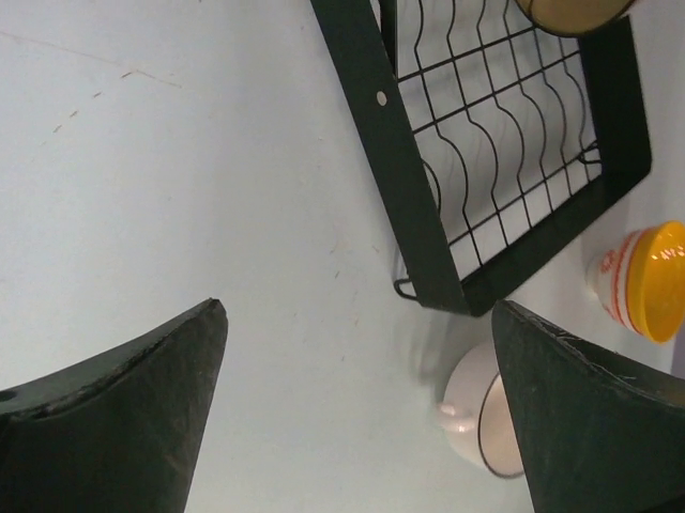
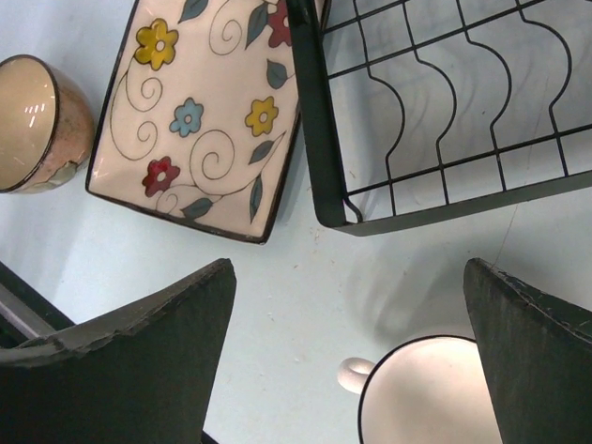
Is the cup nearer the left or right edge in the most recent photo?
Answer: left
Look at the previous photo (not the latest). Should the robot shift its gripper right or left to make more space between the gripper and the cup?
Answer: left
